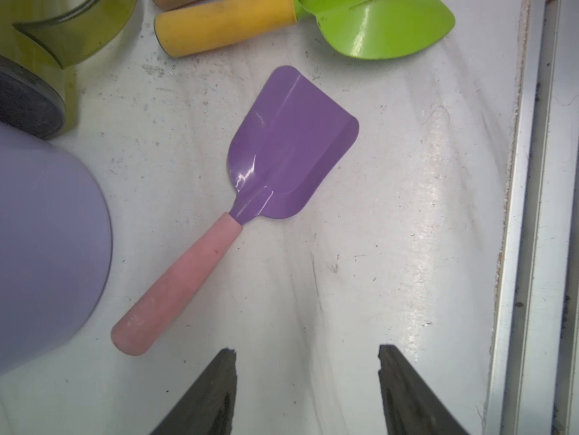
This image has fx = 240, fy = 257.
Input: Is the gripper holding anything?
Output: No, its fingers are open and empty.
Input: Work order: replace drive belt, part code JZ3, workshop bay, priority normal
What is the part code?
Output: JZ3
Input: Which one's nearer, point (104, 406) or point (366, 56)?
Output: point (366, 56)
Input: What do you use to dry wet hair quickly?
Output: A hair dryer
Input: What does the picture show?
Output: A small purple trowel with a pink handle lies on a pale surface, with a green trowel, a lavender rounded object and dark gripper fingertips also in view.
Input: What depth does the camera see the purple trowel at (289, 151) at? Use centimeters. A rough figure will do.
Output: approximately 17 centimeters
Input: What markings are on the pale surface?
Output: Faint grey streaks and small scuffs
